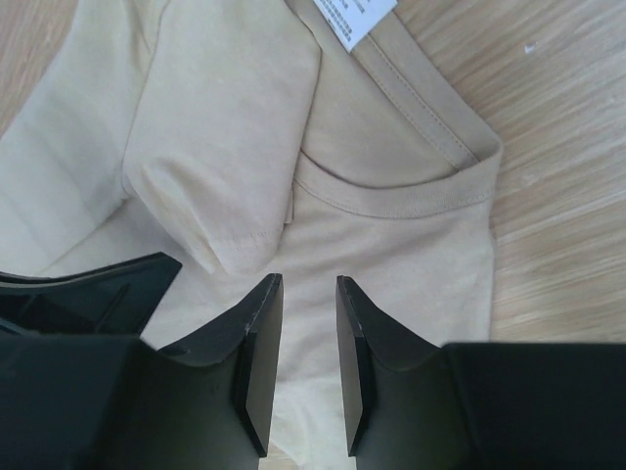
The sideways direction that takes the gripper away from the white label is left.
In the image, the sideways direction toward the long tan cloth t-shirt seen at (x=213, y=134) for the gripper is left.
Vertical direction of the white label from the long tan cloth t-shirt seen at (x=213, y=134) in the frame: up
